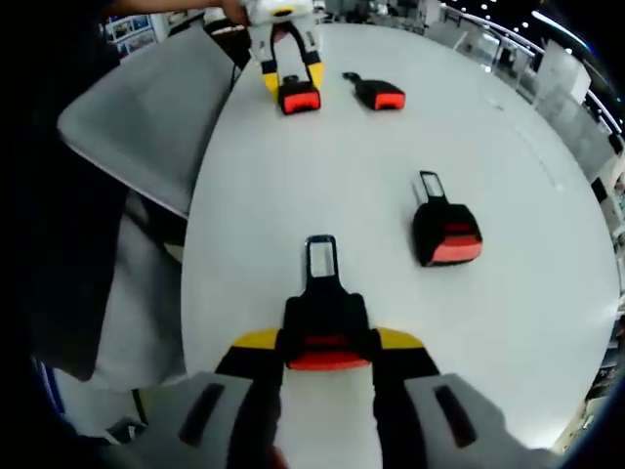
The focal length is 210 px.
Looking through the camera, the point at [262, 191] is about 178 millimetres away.
The picture puts the point at [372, 261] at a depth of 147 millimetres.
Seen from the camera, the point at [187, 316] lies at a depth of 133 millimetres.
The point at [376, 292] lies at roughly 138 millimetres from the camera.
From where the picture was taken, the point at [279, 314] is about 134 millimetres away.
In this image, the depth of the point at [205, 257] is roughly 154 millimetres.
The estimated depth of the point at [323, 155] from the camera is 193 millimetres.
